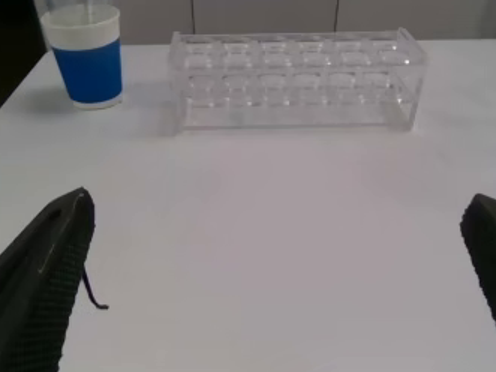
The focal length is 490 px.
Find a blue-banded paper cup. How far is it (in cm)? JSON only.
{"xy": [83, 32], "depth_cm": 46.6}
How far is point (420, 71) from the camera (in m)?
0.446
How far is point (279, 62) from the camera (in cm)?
45.6
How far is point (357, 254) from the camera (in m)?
0.350
